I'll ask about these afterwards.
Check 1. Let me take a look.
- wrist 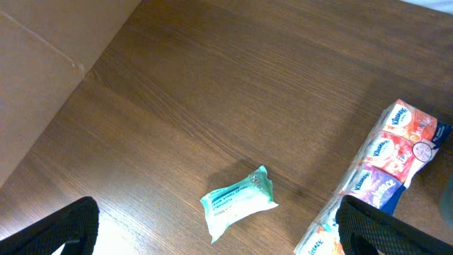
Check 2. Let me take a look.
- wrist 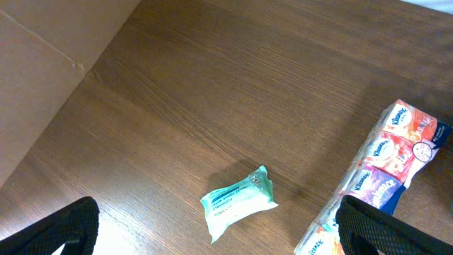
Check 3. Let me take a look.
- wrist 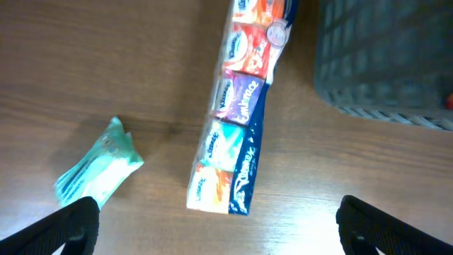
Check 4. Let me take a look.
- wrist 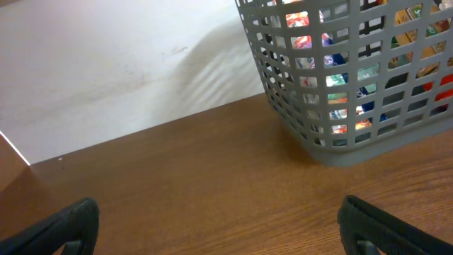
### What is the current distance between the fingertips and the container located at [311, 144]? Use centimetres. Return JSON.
{"value_cm": 26.5}

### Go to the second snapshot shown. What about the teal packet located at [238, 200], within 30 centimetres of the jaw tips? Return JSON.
{"value": true}

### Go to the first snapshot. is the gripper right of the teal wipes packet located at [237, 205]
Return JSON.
{"value": false}

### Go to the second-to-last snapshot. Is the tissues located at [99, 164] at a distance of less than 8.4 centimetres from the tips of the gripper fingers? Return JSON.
{"value": false}

